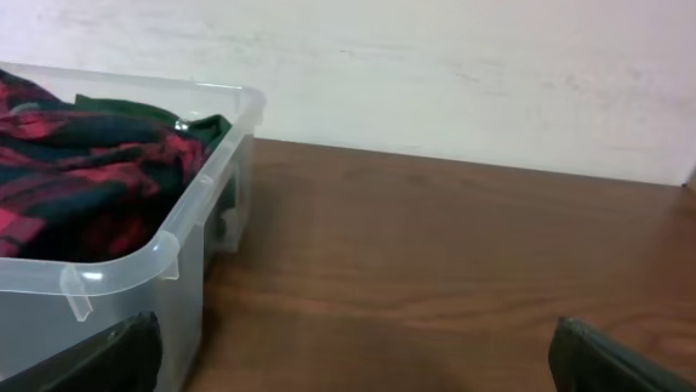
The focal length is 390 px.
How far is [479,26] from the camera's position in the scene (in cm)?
55.6

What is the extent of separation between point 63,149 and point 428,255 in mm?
325

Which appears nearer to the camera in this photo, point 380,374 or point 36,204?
point 36,204

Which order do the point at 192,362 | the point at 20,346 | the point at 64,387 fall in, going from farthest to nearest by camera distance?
the point at 192,362 → the point at 20,346 → the point at 64,387

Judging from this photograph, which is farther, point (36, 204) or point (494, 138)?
point (494, 138)

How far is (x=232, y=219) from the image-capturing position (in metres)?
0.37

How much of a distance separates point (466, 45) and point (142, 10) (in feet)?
1.52

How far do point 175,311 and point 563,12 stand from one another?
603mm

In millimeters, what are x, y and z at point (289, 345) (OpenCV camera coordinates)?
(-45, 114, 300)

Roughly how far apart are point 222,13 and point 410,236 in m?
0.41

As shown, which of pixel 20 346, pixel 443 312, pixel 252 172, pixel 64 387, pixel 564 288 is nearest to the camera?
pixel 64 387

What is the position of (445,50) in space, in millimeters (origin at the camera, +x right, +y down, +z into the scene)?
(143, -212, 572)

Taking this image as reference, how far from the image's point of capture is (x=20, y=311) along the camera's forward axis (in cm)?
17.4

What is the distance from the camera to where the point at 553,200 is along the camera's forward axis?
549mm

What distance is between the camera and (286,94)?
2.011 ft

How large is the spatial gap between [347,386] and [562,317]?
8.22 inches

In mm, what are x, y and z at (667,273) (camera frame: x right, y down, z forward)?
(350, 85, 419)

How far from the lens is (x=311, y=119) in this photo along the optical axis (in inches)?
24.82

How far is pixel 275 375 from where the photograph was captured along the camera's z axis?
0.28 meters

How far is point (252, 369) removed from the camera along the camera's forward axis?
279mm

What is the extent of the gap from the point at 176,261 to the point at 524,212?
1.493ft

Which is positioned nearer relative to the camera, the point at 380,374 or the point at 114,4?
the point at 380,374

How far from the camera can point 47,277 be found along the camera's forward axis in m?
0.16
